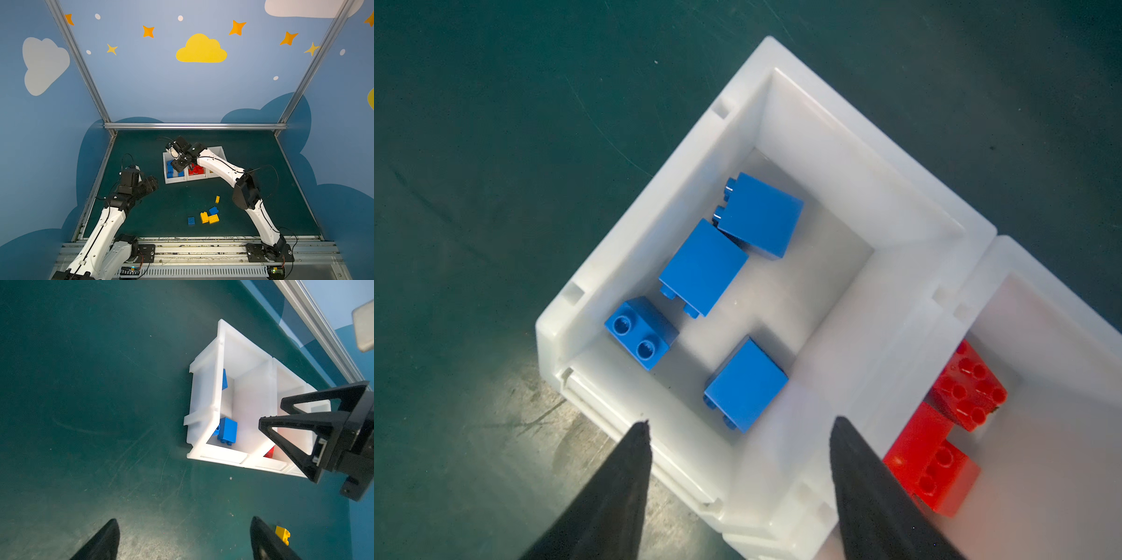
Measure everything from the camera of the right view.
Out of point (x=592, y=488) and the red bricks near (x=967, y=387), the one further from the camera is the red bricks near (x=967, y=387).
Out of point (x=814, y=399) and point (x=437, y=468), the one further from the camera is point (x=437, y=468).
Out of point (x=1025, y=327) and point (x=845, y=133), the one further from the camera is point (x=1025, y=327).
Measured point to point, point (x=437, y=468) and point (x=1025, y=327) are 33.0cm apart.
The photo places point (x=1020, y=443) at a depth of 19.6cm.
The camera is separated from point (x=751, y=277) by 19.8cm.
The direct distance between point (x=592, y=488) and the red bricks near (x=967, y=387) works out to 20.0cm.
